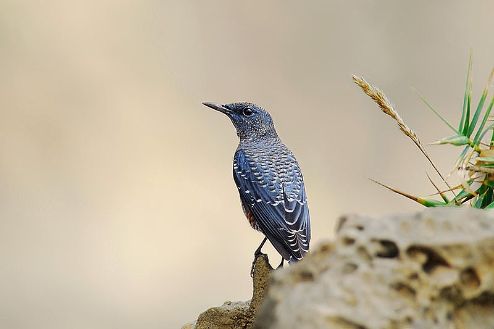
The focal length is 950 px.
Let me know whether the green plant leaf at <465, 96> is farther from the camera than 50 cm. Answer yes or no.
Yes
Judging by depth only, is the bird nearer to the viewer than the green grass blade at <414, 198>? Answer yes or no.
No
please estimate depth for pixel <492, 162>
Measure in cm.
Approx. 83.3 cm
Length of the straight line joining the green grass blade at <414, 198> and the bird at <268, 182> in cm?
Approx. 21.1 cm
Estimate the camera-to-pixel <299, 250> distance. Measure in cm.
Approx. 98.2 cm
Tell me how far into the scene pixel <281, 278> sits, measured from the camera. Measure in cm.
Approx. 62.2 cm
